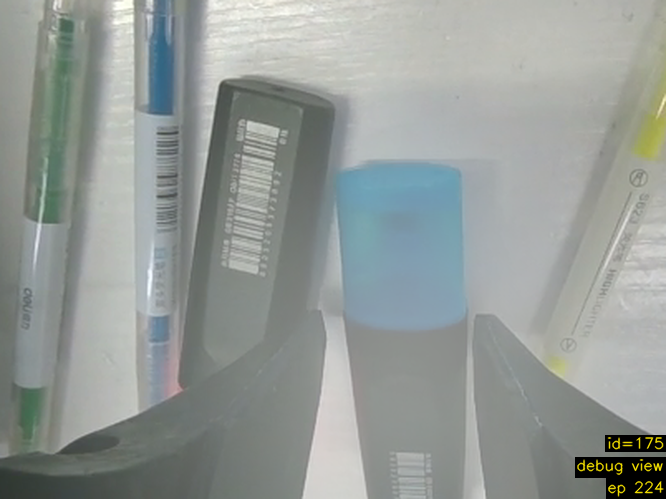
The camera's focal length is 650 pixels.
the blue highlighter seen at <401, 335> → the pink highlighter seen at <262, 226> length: 1.4 inches
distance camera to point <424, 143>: 5.3 inches
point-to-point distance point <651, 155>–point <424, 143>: 1.8 inches
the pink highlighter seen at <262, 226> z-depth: 5.4 inches
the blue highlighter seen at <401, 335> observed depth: 5.3 inches
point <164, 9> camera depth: 5.3 inches
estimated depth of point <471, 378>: 6.1 inches
